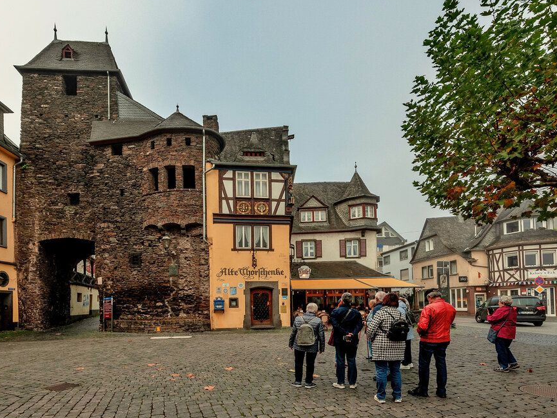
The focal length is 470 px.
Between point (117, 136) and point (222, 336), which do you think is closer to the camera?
point (222, 336)

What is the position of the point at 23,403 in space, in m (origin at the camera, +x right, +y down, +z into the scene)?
(-4.12, 3.13, 7.55)

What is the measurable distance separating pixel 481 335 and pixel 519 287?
25.3 metres

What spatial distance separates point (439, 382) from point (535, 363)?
4.48 metres

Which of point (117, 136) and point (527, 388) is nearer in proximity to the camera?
point (527, 388)

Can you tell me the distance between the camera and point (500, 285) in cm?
4207

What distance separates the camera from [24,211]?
24988 mm

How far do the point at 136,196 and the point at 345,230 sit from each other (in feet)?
68.1

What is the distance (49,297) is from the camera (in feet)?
85.4

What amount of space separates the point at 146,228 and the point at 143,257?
1.51 m

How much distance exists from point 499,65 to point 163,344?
43.8ft

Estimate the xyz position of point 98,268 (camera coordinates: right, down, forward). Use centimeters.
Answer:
(-976, 319, 2532)

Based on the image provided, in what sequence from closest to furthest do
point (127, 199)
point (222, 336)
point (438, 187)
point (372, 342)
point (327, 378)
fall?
point (372, 342), point (327, 378), point (438, 187), point (222, 336), point (127, 199)

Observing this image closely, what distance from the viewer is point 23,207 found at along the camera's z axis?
2504 cm

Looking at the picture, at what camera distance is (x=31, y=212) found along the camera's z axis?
25.0 metres

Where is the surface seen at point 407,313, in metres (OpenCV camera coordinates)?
(3.11, 2.51, 11.71)

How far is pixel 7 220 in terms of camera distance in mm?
24074

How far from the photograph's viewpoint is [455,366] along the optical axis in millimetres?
10557

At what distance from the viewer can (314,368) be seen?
10.7 meters

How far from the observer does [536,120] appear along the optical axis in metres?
10.4

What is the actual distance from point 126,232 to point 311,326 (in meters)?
18.5

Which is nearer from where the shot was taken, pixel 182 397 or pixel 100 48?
pixel 182 397

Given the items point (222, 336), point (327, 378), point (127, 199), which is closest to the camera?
point (327, 378)
